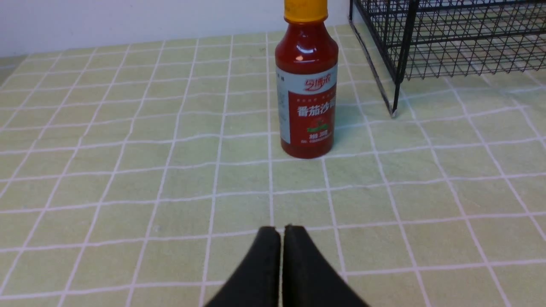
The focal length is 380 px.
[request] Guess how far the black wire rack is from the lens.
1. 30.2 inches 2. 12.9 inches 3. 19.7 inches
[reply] 3
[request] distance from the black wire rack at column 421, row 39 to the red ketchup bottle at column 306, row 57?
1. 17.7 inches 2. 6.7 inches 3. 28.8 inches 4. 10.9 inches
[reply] 4
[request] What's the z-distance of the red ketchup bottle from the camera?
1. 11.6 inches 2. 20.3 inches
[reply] 1
